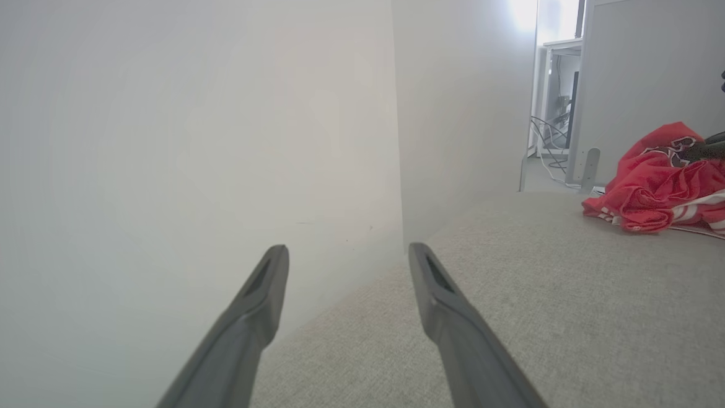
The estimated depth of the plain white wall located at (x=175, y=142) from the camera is 0.304 meters.
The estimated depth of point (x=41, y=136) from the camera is 0.230 meters.
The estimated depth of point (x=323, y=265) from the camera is 0.483 meters.
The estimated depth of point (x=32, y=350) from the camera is 0.249 meters.
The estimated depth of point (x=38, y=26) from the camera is 0.215 meters.
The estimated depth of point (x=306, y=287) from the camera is 0.465 meters.
